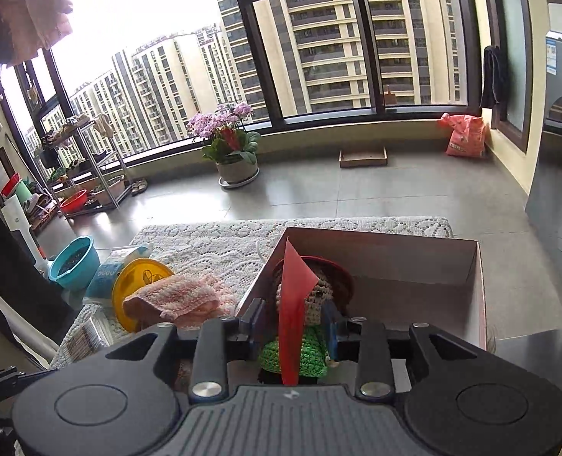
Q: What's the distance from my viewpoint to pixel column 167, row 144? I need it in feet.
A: 7.1
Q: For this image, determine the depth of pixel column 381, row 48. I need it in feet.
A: 4.6
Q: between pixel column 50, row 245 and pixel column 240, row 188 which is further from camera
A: pixel column 50, row 245
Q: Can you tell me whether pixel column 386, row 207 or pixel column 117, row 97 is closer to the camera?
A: pixel column 386, row 207
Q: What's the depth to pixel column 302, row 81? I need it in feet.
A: 5.5
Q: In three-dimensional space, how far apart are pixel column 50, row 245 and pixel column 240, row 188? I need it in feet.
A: 6.6
